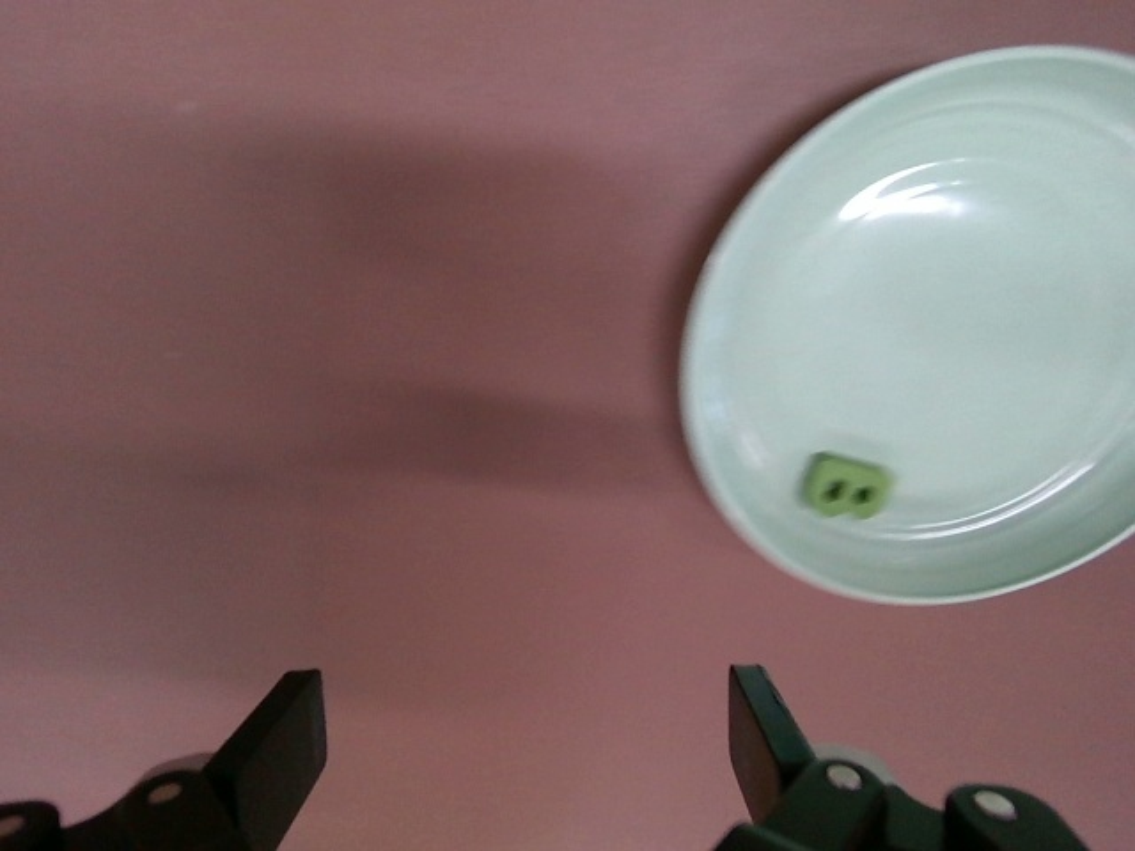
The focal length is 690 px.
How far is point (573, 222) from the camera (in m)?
0.25
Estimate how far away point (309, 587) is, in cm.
30.8
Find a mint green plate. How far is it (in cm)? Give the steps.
Pixel: (992, 213)
Edges: (907, 77), (907, 603)
Size in pixels = 603 - 77 = 526 px
Real size: about 19.1 cm
Distance from the camera = focal length * real size / size in pixels = 690 * 19.1 / 526 = 25.1 cm
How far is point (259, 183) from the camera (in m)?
0.24
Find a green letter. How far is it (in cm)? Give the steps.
Pixel: (846, 488)
Edges: (803, 478), (886, 499)
Size in pixels = sqrt((886 - 803)^2 + (499 - 478)^2) = 86 px
Real size: about 3.5 cm
Distance from the camera = focal length * real size / size in pixels = 690 * 3.5 / 86 = 28.1 cm
